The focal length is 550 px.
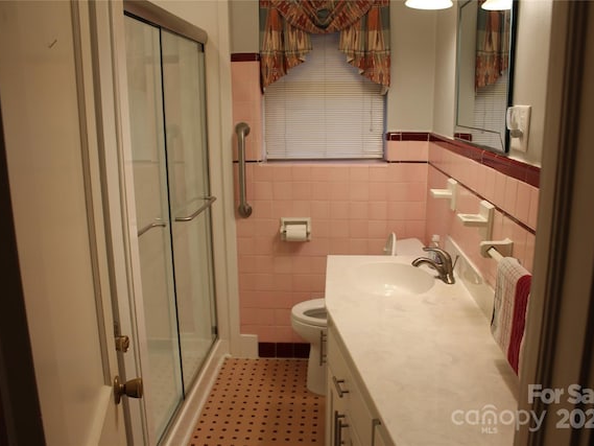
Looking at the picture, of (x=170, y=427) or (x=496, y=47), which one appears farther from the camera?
(x=170, y=427)

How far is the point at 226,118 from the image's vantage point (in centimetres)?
305

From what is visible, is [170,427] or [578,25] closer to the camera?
[578,25]

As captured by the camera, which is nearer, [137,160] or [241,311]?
[137,160]

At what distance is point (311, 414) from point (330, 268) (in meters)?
0.91

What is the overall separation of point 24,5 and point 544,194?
634 mm

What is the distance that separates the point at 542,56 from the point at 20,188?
1322 mm

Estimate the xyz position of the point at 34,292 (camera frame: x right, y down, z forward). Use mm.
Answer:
(-299, 80, 631)

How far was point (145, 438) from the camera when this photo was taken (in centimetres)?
147

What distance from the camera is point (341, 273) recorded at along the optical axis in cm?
227

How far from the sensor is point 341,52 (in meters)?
3.09

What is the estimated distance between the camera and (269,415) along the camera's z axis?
277 centimetres

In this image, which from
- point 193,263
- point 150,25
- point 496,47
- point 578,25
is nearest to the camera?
point 578,25

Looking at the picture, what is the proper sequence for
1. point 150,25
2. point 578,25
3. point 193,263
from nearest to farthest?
point 578,25 → point 150,25 → point 193,263

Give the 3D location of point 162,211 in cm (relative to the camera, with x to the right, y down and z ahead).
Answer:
(-58, -5, 237)

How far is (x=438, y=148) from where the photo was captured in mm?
2752

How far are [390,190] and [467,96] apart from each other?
0.99 metres

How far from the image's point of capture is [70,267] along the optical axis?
854 millimetres

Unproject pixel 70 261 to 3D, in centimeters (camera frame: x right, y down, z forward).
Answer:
(-35, 6, 85)

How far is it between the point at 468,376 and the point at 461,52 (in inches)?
56.9

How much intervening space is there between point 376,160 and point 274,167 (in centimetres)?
61

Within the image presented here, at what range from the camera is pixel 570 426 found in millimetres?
525

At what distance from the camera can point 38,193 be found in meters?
0.68
